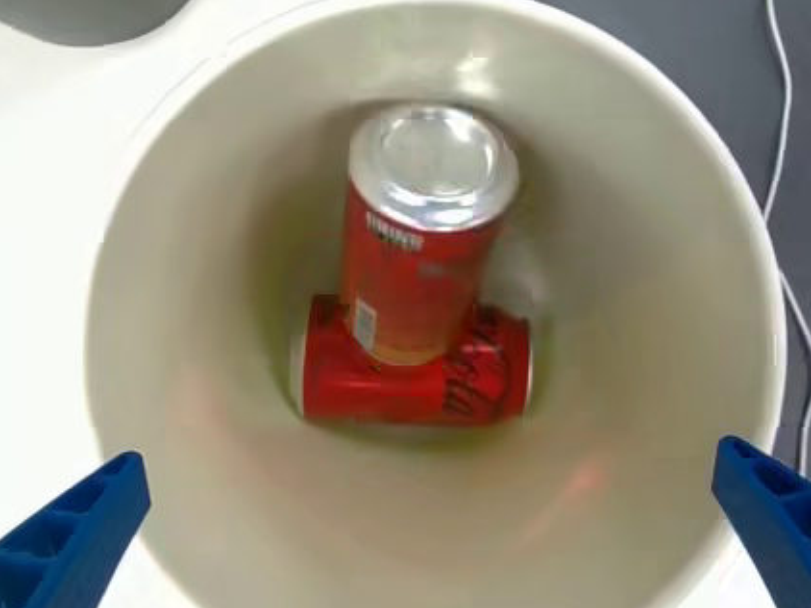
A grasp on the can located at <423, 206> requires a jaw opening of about 6.1 cm.
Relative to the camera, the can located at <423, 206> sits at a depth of 28.4 cm.
